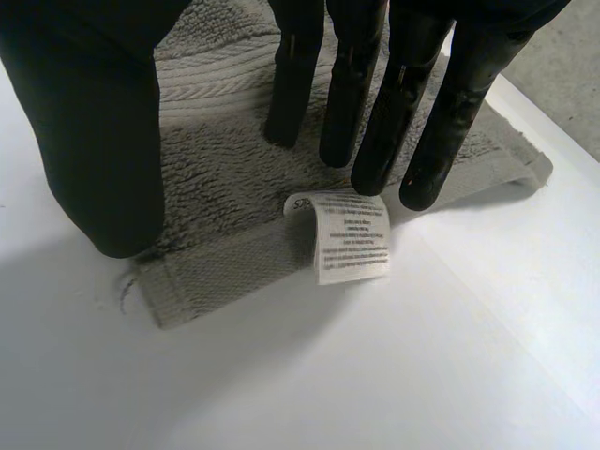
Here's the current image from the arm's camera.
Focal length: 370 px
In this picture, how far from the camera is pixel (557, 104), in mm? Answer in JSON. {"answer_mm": 565}
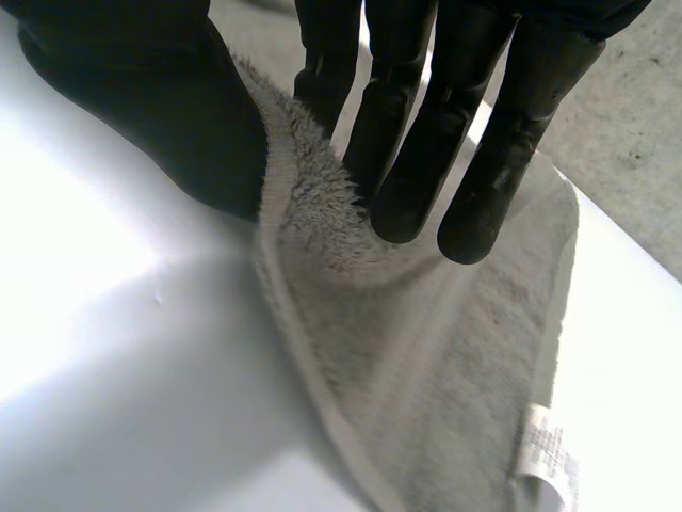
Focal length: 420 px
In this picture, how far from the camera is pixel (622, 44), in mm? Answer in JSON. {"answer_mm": 538}
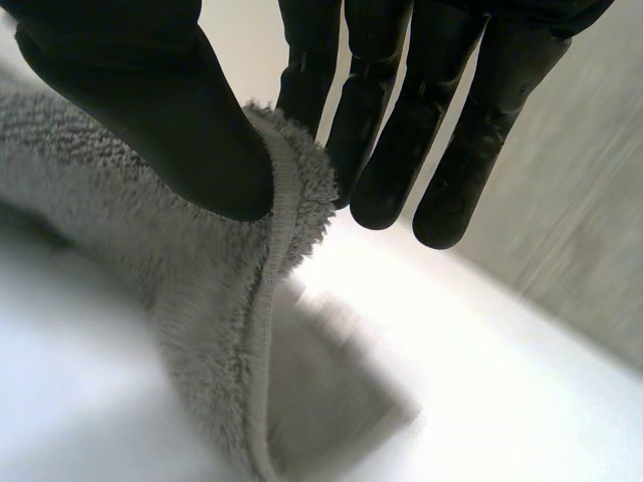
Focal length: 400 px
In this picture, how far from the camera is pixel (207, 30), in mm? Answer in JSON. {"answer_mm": 639}
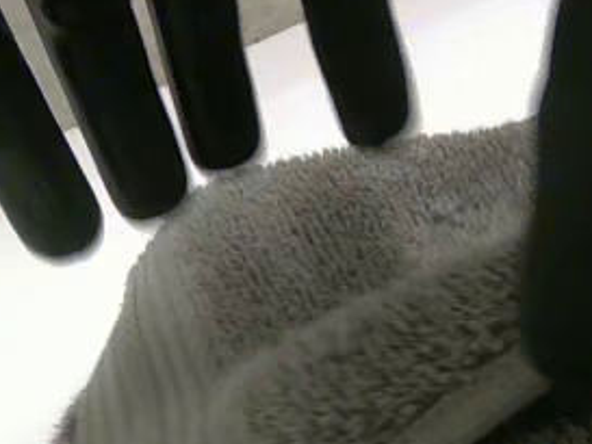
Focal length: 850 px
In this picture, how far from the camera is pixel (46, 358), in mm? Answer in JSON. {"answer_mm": 318}
